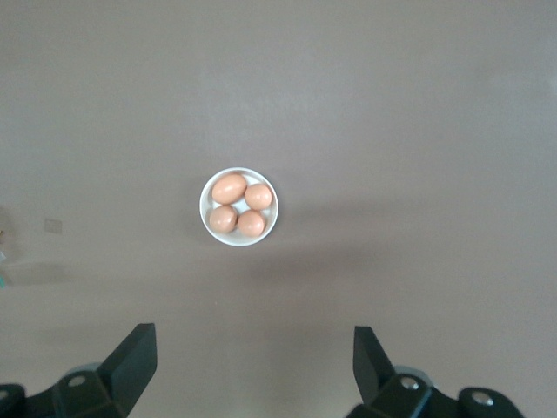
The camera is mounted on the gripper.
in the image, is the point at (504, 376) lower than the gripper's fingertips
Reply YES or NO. YES
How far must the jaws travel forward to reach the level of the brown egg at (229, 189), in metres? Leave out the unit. 0.360
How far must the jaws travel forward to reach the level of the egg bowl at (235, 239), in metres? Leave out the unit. 0.364
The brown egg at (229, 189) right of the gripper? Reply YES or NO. NO
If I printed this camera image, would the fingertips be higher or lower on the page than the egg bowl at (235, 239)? lower
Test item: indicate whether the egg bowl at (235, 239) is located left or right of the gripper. left
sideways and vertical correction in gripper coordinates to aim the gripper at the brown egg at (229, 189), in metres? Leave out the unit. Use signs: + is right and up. [-0.064, 0.050]
